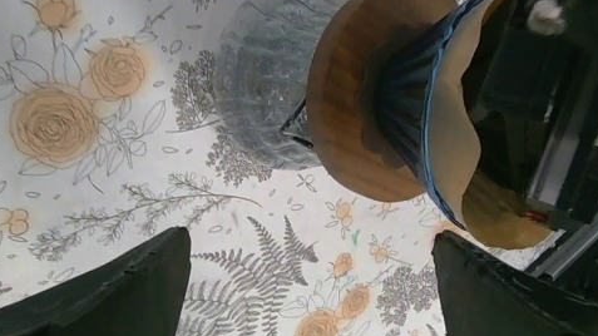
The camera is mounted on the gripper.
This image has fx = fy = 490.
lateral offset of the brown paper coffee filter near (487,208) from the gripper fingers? right: 6 cm
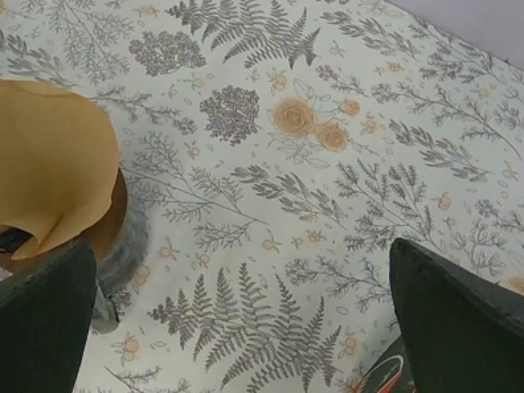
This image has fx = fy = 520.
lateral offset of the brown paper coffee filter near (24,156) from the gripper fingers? left: 13 cm
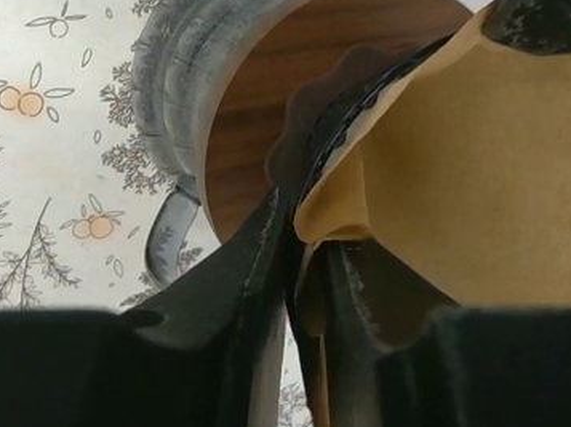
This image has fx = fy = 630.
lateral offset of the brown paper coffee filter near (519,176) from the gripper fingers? right: 5 cm
